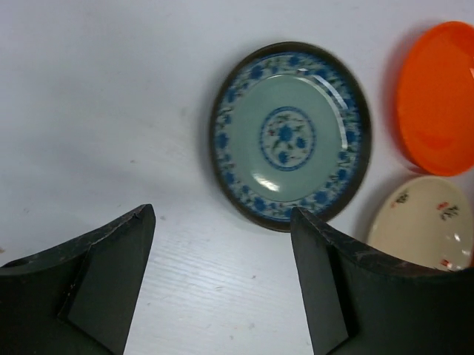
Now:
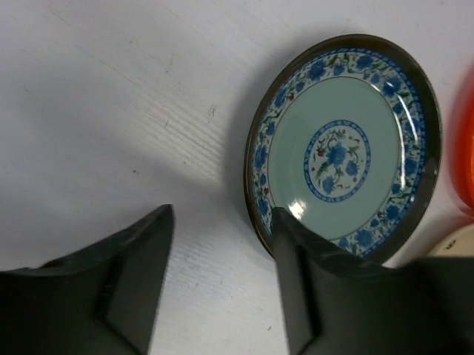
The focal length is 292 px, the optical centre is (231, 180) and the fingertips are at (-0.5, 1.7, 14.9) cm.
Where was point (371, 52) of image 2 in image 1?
[297, 53]
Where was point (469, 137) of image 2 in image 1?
[396, 109]
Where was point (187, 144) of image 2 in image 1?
[167, 138]
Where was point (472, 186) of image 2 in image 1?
[408, 146]
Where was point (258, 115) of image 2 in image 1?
[213, 111]
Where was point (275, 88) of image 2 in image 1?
[223, 90]
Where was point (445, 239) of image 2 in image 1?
[394, 193]
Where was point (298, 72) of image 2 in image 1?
[240, 75]
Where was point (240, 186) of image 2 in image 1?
[212, 165]
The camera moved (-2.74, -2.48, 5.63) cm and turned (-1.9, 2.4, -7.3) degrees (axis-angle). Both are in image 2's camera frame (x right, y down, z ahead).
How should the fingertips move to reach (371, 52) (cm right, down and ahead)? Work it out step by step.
Same point in image 1: (297, 53)
Lens distortion: small
Without the rotation = (297, 53) rotated by (1.9, -2.4, 7.3) degrees = (301, 51)
Parallax in x = 301 - 371 = -70 px
Pixels from centre = 301 - 231 = 70 px
Depth = (focal length * move right - pixels from centre * move ahead) / parallax = (292 * (-2.74) - 70 * 5.63) / (-70) = (-800.08 - 394.1) / (-70) = -1194.18 / (-70) = 17.1 cm
Right of the camera ~ 8.3 cm
Down from the camera ~ -7.6 cm
Offset = (right, down, depth) - fingertips = (8.3, -7.6, 17.1) - (-0.5, 1.7, 14.9) = (8.8, -9.3, 2.2) cm
Between the fingers? no
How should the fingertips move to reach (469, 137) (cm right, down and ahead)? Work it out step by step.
Same point in image 1: (396, 109)
Lens distortion: small
Without the rotation = (396, 109) rotated by (1.9, -2.4, 7.3) degrees = (389, 121)
Parallax in x = 389 - 469 = -80 px
Pixels from centre = 389 - 231 = 158 px
Depth = (focal length * move right - pixels from centre * move ahead) / parallax = (292 * (-2.74) - 158 * 5.63) / (-80) = (-800.08 - 889.54) / (-80) = -1689.62 / (-80) = 21.1 cm
Right of the camera ~ 17.5 cm
Down from the camera ~ -3.2 cm
Offset = (right, down, depth) - fingertips = (17.5, -3.2, 21.1) - (-0.5, 1.7, 14.9) = (18.0, -4.9, 6.2) cm
Between the fingers? no
